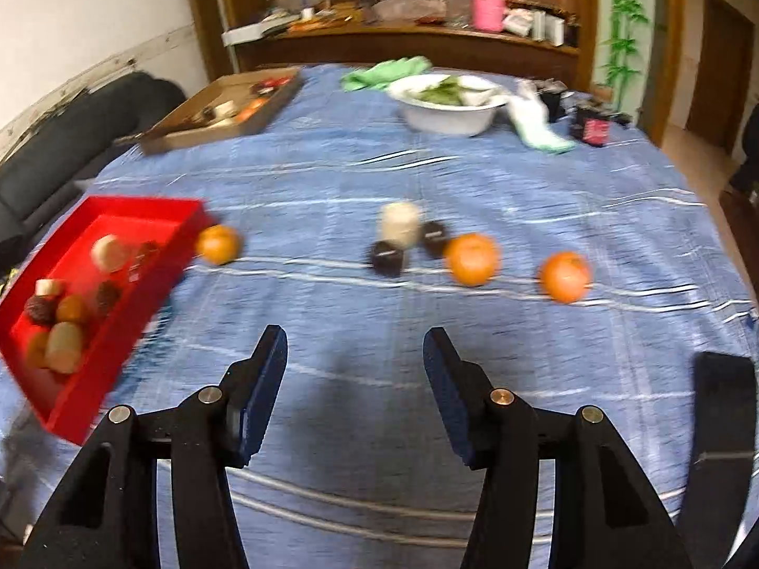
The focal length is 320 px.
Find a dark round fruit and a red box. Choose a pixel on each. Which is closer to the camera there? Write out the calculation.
Dark round fruit: at (385, 258), depth ≈ 21.4 cm
Red box: at (103, 359), depth ≈ 16.4 cm
Depths: 16.4 < 21.4
Answer: red box
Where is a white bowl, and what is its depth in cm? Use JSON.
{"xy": [455, 120], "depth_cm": 33.3}
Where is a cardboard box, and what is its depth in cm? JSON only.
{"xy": [164, 137], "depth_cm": 39.9}
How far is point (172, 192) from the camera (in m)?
0.34
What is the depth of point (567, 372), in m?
0.15
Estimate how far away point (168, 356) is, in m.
0.19
